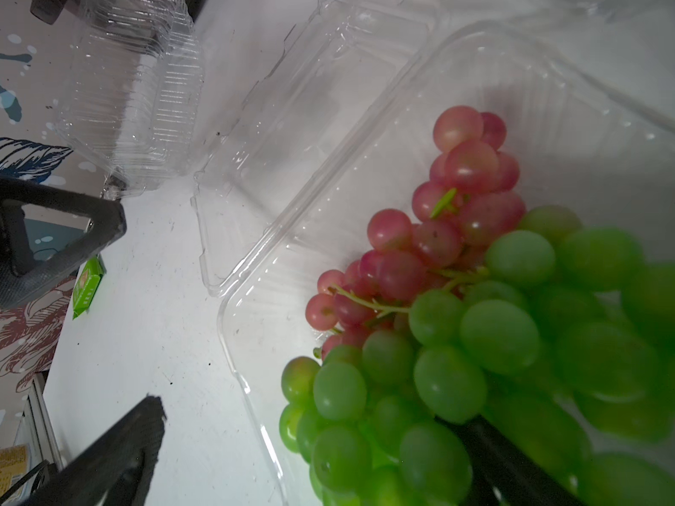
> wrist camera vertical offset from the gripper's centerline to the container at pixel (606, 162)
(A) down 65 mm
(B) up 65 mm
B
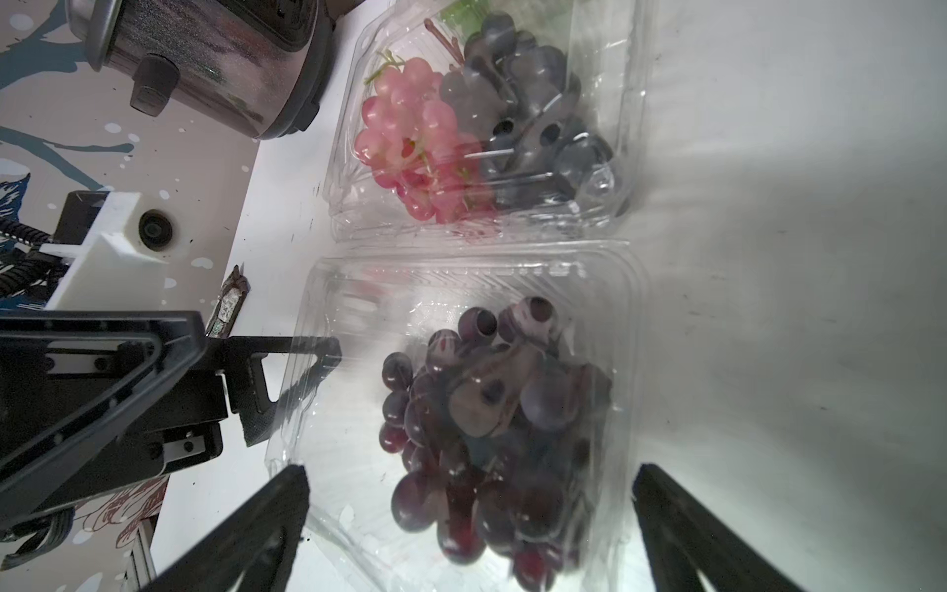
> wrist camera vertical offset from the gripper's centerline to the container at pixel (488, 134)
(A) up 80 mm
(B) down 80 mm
A
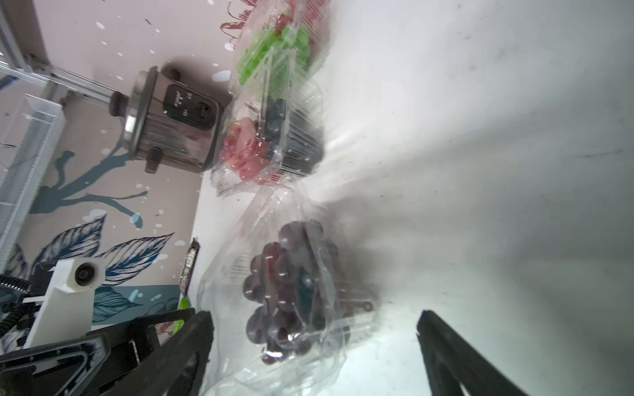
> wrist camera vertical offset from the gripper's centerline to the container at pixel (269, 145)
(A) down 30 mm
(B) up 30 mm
B
